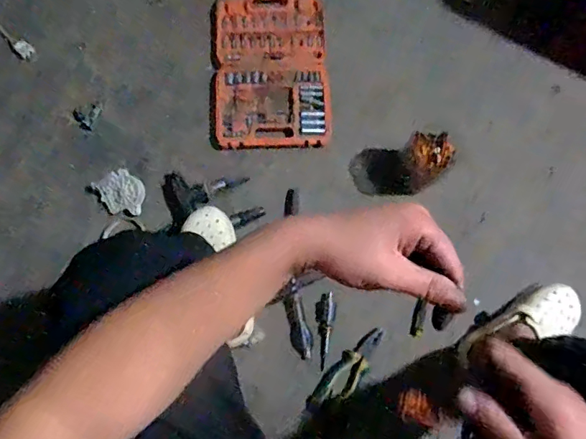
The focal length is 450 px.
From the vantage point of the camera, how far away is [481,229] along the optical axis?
3.139 ft

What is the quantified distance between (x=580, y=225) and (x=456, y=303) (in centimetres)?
84.2

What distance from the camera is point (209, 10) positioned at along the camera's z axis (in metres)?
1.040

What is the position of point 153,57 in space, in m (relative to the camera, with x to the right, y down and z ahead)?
(-0.321, -0.373, 1.023)

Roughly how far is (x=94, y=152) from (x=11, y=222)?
24.8cm

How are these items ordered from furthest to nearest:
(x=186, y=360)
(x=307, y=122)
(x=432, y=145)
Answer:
(x=307, y=122)
(x=432, y=145)
(x=186, y=360)

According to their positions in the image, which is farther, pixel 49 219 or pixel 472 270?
pixel 49 219

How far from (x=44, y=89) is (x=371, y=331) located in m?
0.890

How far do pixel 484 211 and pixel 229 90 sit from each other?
1.992 ft

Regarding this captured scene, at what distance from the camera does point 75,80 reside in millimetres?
1017

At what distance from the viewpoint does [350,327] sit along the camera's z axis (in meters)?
0.880

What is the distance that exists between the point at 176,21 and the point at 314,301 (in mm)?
705

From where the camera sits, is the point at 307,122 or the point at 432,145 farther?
the point at 307,122

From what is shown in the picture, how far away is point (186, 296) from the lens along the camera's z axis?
0.313 metres

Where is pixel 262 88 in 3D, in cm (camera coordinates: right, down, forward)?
(-6.8, -29.0, 99.1)

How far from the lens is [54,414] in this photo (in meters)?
0.274

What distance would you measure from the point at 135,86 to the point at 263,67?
0.982ft

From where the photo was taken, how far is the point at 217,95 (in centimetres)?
97.7

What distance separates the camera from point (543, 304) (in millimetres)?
845

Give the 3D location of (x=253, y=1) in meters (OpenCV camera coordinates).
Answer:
(-0.094, -0.511, 1.046)

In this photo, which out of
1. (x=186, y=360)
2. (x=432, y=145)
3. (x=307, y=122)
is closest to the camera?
(x=186, y=360)

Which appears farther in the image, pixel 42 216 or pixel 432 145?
pixel 42 216

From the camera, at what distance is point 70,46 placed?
3.339ft
